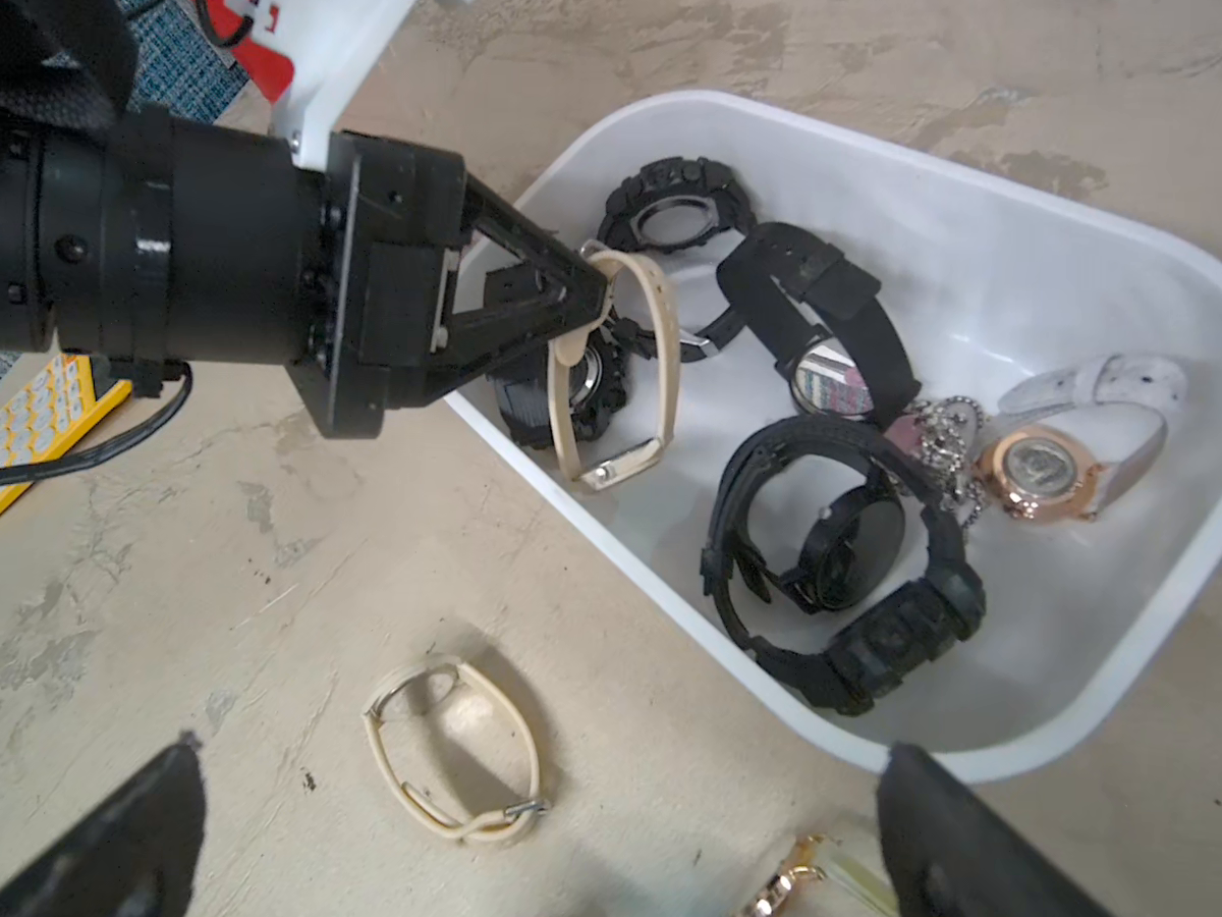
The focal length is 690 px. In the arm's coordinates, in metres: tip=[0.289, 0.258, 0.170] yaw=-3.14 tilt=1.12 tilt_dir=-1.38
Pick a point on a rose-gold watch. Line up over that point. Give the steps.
Rose-gold watch: at (782, 901)
Going straight down, the gripper lands at: (731, 871)
Offset right in the image ≈ 0.015 m
Offset up in the image ≈ -0.007 m
Image right, in the arm's axes = (cos(yaw), sin(yaw)) = (cos(-3.14), sin(-3.14)) = (-1.000, -0.002)
Image up, in the arm's axes = (-sin(yaw), cos(yaw)) = (0.002, -1.000)
Move = offset right × image right + offset up × image up = 0.015 × (-1.000, -0.002) + (-0.007) × (0.002, -1.000) = (-0.015, 0.007) m
Target = tip + move = (0.289, 0.258) + (-0.015, 0.007) = (0.274, 0.265) m
Distance to move = √((-0.015)² + 0.007²) = 0.017 m
Lined up before the move (within 0.02 m)? 0.017 < 0.02, so yes
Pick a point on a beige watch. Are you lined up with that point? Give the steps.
Beige watch: at (562, 413)
Going straight down, the gripper lands at: (731, 871)
Offset right in the image ≈ -0.035 m
Offset up in the image ≈ 0.136 m
Image right, in the arm's axes = (cos(yaw), sin(yaw)) = (cos(-3.14), sin(-3.14)) = (-1.000, -0.002)
Image up, in the arm's axes = (-sin(yaw), cos(yaw)) = (0.002, -1.000)
Move = offset right × image right + offset up × image up = -0.035 × (-1.000, -0.002) + 0.136 × (0.002, -1.000) = (0.035, -0.136) m
Target = tip + move = (0.289, 0.258) + (0.035, -0.136) = (0.324, 0.122) m
Distance to move = √(0.035² + (-0.136)²) = 0.140 m
Lined up (within 0.02 m)? 0.140 ≥ 0.02, so no
